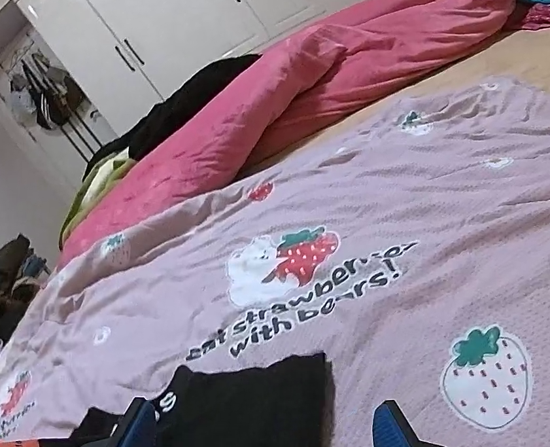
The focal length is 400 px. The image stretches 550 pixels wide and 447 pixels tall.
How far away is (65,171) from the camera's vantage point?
318.7 cm

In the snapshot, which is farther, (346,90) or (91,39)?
(91,39)

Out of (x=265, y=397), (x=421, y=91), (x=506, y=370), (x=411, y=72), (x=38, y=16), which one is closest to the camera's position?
(x=506, y=370)

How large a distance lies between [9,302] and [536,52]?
2.284 meters

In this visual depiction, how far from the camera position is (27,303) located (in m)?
1.808

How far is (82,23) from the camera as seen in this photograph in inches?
87.25

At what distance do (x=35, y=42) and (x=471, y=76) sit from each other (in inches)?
126.25

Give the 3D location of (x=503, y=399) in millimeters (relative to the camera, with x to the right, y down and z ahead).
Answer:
(136, 96, 191)

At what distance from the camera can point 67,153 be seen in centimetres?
311.0

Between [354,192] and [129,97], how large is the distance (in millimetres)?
2380

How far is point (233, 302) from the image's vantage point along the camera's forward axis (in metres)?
0.447

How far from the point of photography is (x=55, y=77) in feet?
8.998

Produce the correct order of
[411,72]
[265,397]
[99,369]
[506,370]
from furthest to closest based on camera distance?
1. [411,72]
2. [99,369]
3. [265,397]
4. [506,370]

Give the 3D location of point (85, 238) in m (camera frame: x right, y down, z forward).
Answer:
(-0.465, 0.022, 0.917)

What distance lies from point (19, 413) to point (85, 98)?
2913 millimetres

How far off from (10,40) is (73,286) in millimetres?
3102

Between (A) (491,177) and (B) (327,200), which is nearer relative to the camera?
(A) (491,177)

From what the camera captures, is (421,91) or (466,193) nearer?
(466,193)

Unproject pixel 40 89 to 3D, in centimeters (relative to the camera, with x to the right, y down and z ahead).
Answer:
(-187.0, -119.9, 277.6)

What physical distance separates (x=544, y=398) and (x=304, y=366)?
176mm

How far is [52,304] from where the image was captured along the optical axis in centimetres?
70.4

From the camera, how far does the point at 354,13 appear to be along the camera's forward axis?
3.331 ft

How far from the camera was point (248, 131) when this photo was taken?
832 millimetres
